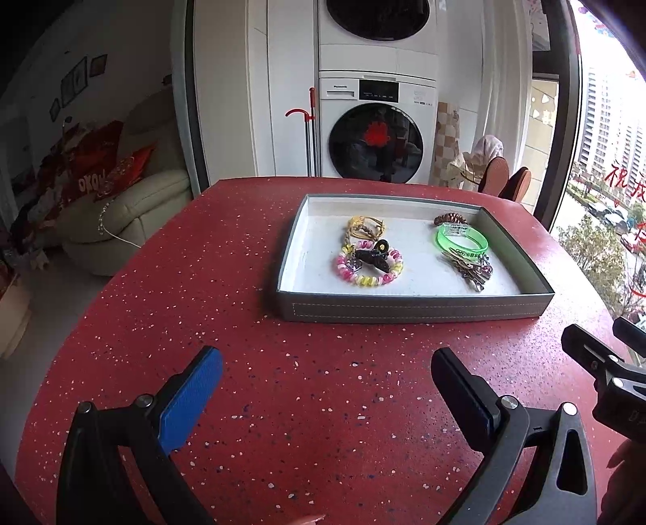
[INFO] range the grey tray at x=412, y=309 to the sofa at x=121, y=210 (centimeters): 104.8
[INFO] range the point at x=499, y=362 to the red table at x=202, y=283 (centimeters): 31.6
[INFO] range the black clip at x=374, y=259 to the point at x=430, y=181 (centimeters): 127.5
[INFO] range the point at x=352, y=146 to the point at x=204, y=168 (centimeters): 74.8
[INFO] range the point at x=412, y=204 to the point at x=284, y=367 (centimeters): 29.4
[INFO] depth reading for the red table at x=202, y=283 (centimeters): 26.1
[INFO] distance from camera to the sofa at x=121, y=210 (centimeters): 70.7
[INFO] range to the grey tray at x=412, y=309 (centimeters): 19.9
